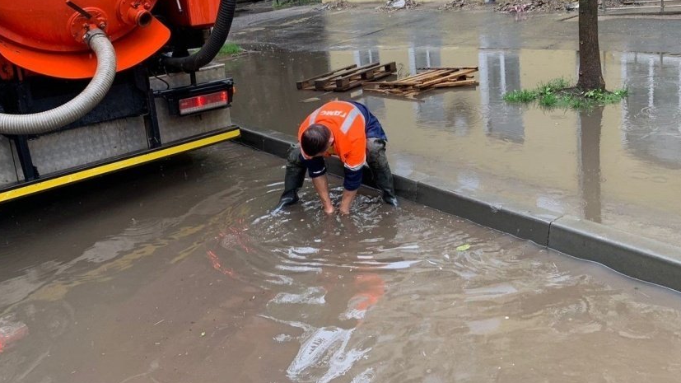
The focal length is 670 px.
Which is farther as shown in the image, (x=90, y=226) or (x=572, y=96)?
(x=572, y=96)

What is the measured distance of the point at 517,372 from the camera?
3099 millimetres

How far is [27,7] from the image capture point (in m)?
4.53

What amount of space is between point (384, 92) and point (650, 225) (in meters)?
4.93

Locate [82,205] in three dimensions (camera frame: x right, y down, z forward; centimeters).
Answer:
(-227, 12, 594)

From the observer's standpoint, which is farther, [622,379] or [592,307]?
[592,307]

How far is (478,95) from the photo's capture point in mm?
7992

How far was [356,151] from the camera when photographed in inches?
196

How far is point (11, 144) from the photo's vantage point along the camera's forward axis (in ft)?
16.2

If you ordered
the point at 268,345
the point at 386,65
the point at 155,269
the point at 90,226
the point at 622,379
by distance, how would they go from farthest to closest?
the point at 386,65, the point at 90,226, the point at 155,269, the point at 268,345, the point at 622,379

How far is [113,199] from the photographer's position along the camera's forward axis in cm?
603

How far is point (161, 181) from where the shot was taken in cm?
645

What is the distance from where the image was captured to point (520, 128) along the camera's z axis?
6419 mm

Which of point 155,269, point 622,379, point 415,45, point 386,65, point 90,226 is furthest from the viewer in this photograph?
point 415,45

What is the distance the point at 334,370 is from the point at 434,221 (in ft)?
6.18

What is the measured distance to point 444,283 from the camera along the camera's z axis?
3.96 m

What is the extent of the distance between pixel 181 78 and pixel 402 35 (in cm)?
906

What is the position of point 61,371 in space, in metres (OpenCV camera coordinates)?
(-1.46, 0.94, 3.51)

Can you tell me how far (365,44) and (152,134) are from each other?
8.45 meters

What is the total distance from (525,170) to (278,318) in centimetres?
249

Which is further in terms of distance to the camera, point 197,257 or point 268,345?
point 197,257

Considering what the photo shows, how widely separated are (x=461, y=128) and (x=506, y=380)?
3.89 metres

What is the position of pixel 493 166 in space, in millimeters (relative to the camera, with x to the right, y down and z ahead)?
(1247, -201, 5422)
